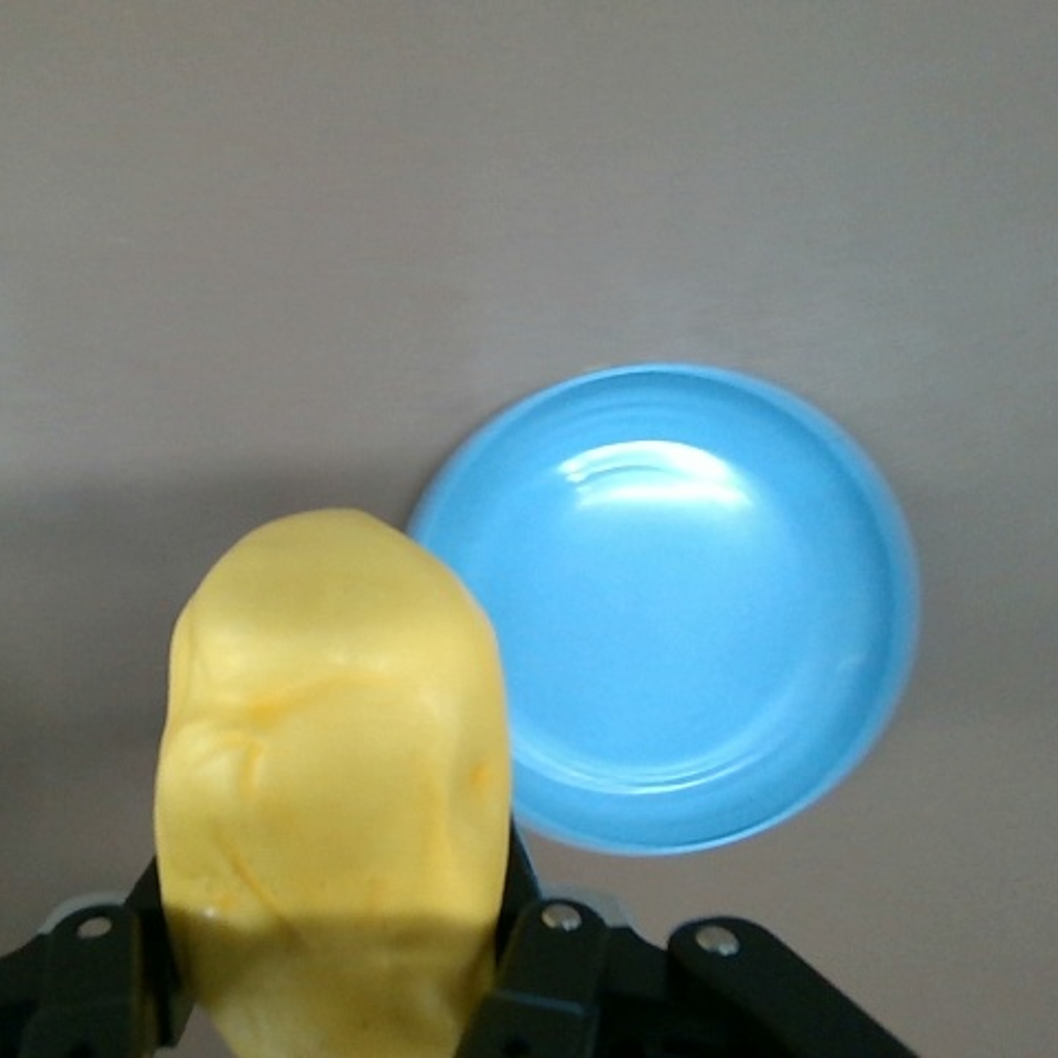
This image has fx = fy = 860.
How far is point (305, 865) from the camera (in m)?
0.11
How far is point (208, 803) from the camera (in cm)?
11.1
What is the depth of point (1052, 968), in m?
0.36
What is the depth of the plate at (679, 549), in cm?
34.4
